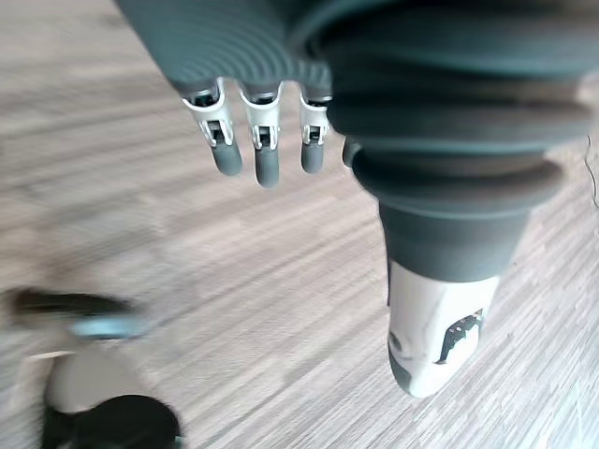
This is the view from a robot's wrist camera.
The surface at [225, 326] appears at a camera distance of 23.5 inches.
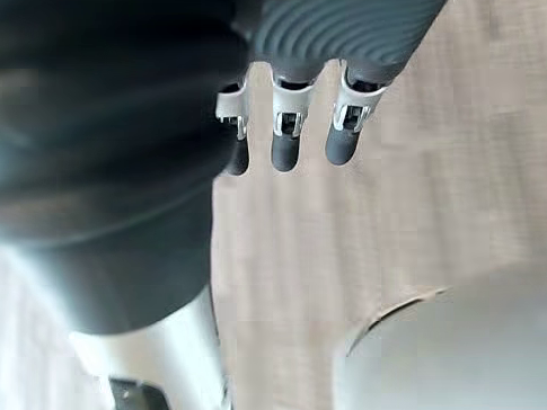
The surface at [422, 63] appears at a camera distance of 23.3 inches.
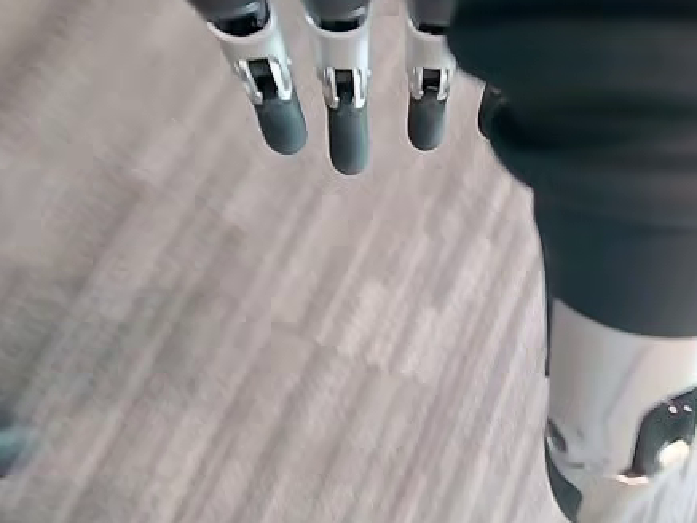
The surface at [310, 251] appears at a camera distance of 26.4 inches.
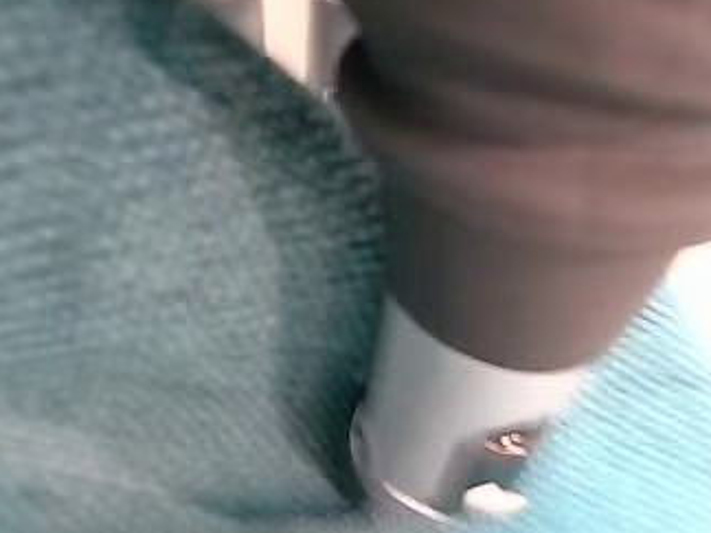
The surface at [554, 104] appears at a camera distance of 2.6 inches.
